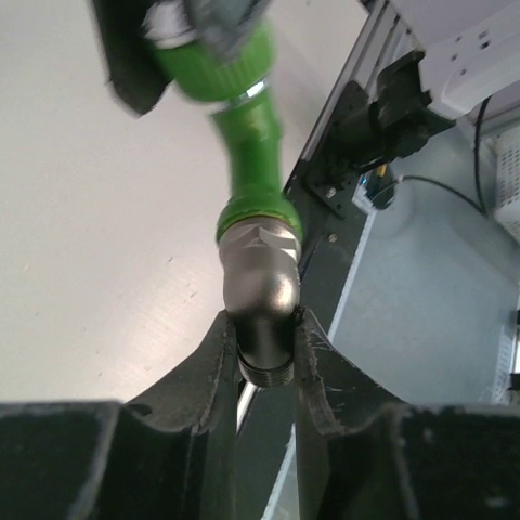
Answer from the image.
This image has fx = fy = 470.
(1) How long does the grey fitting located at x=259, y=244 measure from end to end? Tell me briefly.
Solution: around 0.050 m
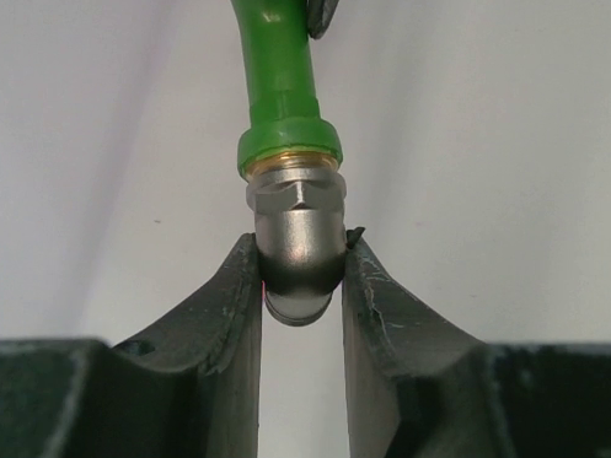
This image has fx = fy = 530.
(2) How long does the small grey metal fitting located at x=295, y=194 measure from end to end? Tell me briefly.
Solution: around 0.040 m
